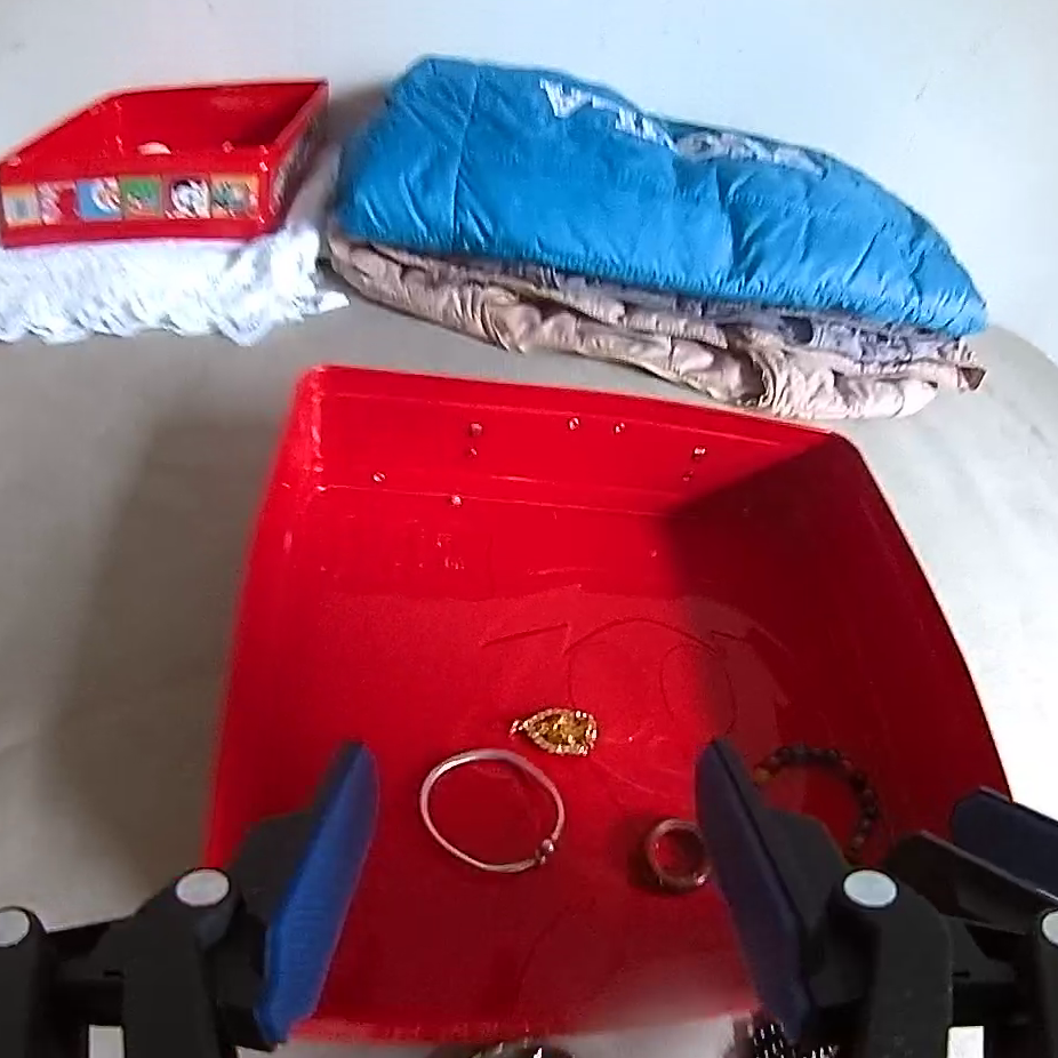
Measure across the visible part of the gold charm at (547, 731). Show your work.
Physical span ≈ 3.2 cm
Opposite edges: (510, 731), (596, 731)
Span in pixels = 596 − 510 = 86 px
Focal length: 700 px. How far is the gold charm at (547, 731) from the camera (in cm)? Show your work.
Depth = focal length × physical span ÷ span in pixels = 700 × 3.2 ÷ 86 = 26.0 cm
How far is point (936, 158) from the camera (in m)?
0.58
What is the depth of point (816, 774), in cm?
26.5
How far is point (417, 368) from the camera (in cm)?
37.9
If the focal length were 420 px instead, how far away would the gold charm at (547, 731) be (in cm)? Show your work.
Depth = focal length × physical span ÷ span in pixels = 420 × 3.2 ÷ 86 = 15.6 cm
